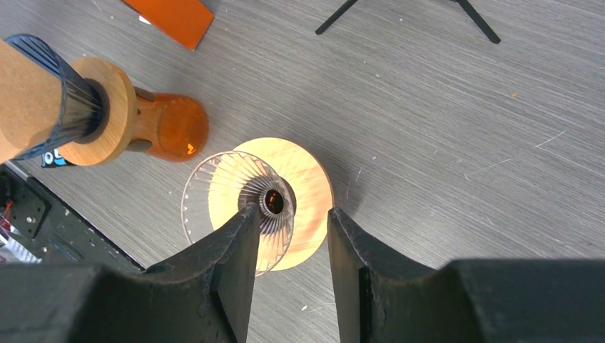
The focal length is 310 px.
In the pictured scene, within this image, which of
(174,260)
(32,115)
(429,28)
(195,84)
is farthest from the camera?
(195,84)

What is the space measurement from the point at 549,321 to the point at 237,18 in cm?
43.3

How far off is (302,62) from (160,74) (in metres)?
0.206

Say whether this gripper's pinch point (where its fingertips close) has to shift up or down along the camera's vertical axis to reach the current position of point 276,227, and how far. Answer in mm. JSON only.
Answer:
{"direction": "down", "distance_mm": 29}

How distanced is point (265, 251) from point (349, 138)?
0.526 feet

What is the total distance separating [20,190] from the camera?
0.497m

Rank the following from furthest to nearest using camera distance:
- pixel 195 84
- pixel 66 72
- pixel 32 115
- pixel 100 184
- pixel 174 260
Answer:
1. pixel 100 184
2. pixel 195 84
3. pixel 66 72
4. pixel 32 115
5. pixel 174 260

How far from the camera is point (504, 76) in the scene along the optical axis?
0.306 meters

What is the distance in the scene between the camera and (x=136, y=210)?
440 mm

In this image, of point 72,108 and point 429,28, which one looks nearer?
point 72,108

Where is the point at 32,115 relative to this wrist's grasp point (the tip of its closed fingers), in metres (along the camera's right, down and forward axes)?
(-0.174, -0.058, 0.054)

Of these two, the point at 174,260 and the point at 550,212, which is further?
the point at 550,212

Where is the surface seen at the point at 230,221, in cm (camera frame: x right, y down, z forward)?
(-2.6, 1.8, 11.9)

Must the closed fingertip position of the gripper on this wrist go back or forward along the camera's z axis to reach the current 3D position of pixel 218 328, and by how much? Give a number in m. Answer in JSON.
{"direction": "back", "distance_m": 0.076}

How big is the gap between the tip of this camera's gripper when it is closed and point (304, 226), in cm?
12.2

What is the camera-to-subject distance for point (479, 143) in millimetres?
313

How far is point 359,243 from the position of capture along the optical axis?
95 millimetres

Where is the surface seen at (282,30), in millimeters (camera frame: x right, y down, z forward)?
(-19, -176, 375)

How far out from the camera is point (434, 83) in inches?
12.82

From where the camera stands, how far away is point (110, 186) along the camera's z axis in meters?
0.455

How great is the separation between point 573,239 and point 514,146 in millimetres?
103

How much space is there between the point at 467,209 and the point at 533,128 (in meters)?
0.100

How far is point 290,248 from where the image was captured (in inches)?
10.71

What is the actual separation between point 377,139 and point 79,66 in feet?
0.992

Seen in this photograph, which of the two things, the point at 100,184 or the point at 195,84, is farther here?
the point at 100,184

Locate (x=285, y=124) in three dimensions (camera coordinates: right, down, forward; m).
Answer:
(-0.016, -0.061, 0.374)

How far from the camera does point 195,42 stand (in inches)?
15.79
